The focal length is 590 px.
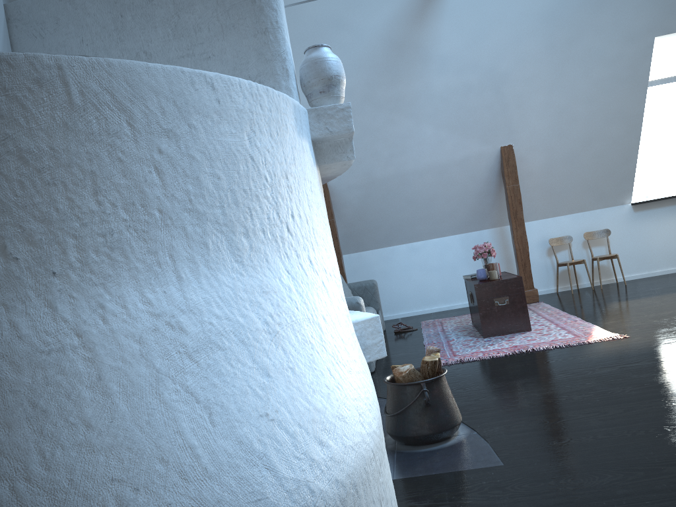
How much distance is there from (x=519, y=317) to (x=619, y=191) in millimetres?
3092

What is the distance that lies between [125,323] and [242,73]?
138 centimetres

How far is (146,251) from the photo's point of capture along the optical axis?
5.11ft

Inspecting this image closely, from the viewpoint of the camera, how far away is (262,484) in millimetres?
1294

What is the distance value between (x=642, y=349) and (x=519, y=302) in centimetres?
141

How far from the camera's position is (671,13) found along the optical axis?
19.2 feet

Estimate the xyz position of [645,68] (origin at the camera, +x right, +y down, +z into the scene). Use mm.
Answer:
(3269, -1958, 6214)

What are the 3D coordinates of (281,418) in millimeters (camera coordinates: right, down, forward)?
(-141, 413, 1463)

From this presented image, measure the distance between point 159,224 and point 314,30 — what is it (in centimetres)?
478

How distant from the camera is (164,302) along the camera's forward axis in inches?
59.8

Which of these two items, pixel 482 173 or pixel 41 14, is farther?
pixel 482 173

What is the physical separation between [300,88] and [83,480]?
5.53m

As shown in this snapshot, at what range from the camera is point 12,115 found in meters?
1.41

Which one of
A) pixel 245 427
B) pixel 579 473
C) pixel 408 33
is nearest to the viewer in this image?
pixel 245 427

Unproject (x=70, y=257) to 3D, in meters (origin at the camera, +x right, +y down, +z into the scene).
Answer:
(-0.66, 0.01, 1.44)

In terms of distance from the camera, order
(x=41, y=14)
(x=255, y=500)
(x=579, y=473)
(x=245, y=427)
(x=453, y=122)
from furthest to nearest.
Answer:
(x=453, y=122) > (x=41, y=14) > (x=579, y=473) > (x=245, y=427) > (x=255, y=500)

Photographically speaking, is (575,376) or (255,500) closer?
(255,500)

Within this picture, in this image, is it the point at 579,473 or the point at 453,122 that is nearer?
the point at 579,473

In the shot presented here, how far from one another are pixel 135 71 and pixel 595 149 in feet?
21.0

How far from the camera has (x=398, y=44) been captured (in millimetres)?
5972

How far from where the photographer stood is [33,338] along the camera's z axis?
1.33m

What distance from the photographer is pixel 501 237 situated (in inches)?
298

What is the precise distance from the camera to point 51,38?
8.34 ft
